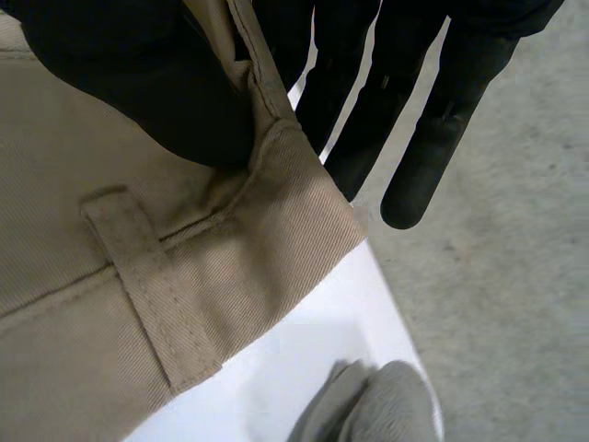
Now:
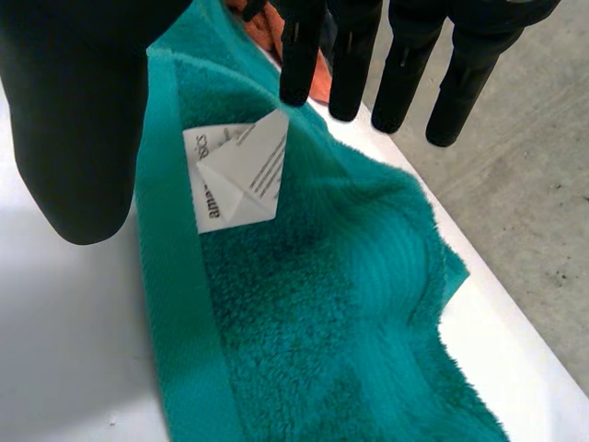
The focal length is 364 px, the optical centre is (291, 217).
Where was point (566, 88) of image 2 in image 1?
out of view
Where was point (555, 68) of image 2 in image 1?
out of view
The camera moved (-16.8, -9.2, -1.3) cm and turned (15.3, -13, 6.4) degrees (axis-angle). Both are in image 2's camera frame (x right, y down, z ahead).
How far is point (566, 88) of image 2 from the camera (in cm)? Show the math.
In image 1: out of view, so can't triangulate
Depth by eye ~ 54.3 cm
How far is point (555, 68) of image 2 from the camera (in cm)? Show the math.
In image 1: out of view, so can't triangulate
Depth by eye ~ 55.3 cm
